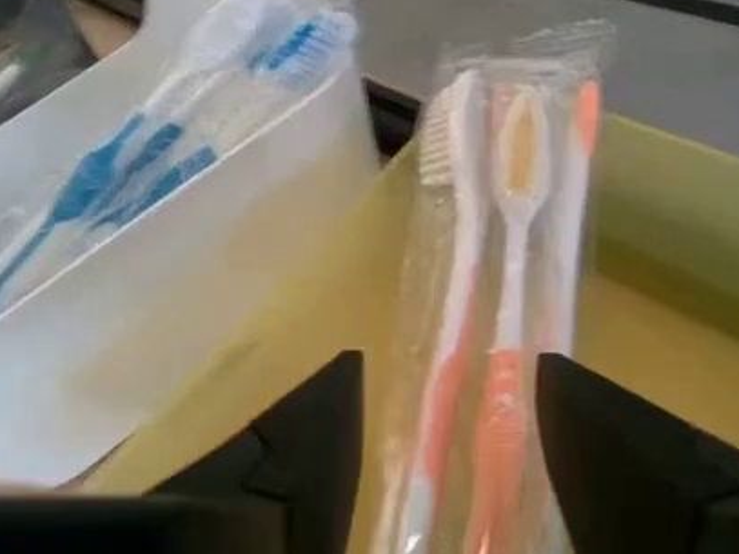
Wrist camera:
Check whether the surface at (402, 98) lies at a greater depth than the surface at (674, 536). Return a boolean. True
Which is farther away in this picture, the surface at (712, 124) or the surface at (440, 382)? That's the surface at (712, 124).
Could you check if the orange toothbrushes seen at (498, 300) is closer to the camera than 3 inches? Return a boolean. False
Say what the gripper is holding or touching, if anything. The gripper's fingers are on either side of a clear packet of orange-and-white toothbrushes, though it's hard to tell if they are gripping it.
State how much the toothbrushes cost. I can't tell what the toothbrushes cost from the photo.
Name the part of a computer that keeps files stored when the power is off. The hard drive or SSD
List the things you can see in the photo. There are packaged toothbrushes, a white container, a yellow container, a grey surface and dark gripper fingers.
